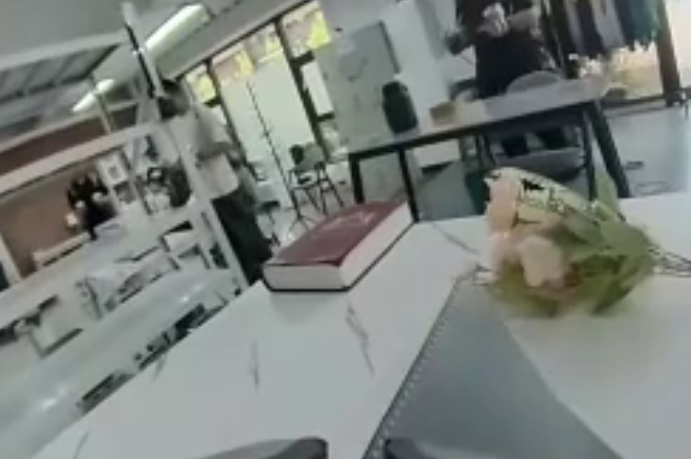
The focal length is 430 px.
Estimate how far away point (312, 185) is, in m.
5.362
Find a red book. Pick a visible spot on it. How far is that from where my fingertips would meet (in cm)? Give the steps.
Where the fingertips would meet: at (332, 431), depth: about 10.7 cm
Red book: at (349, 242), depth: about 60.8 cm
Forward = object depth - fingertip depth = 60.8 - 10.7 = 50.1 cm
Right of the fingertips: about -0.6 cm
Down from the fingertips: about -3.5 cm
Total distance = sqrt(forward^2 + right^2 + down^2) = sqrt(50.1^2 + (-0.6)^2 + (-3.5)^2) = 50.2 cm
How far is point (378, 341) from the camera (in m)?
0.433
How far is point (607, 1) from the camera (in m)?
3.150
